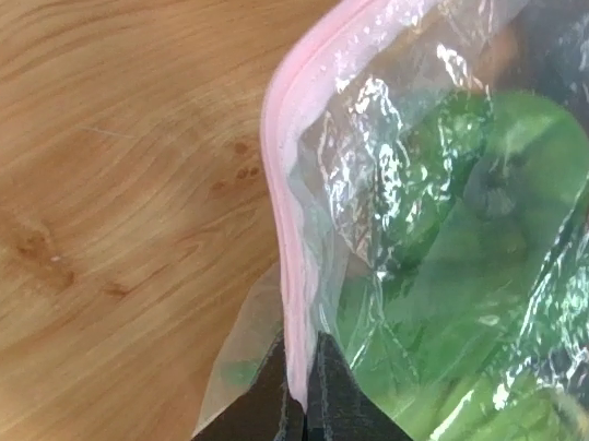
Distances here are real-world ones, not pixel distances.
Tell me the distance between pixel (74, 422) and pixel (193, 371). Answer: around 5.1 centimetres
Find the depth of pixel (193, 371). Answer: around 29.8 centimetres
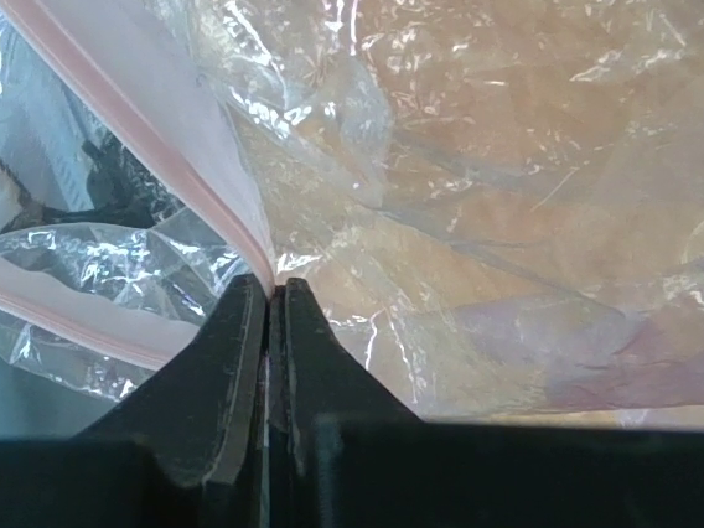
Tell me the distance between pixel (208, 387) and pixel (267, 434). Answer: around 0.9 centimetres
Find the depth of pixel (247, 415). Answer: around 8.5 centimetres
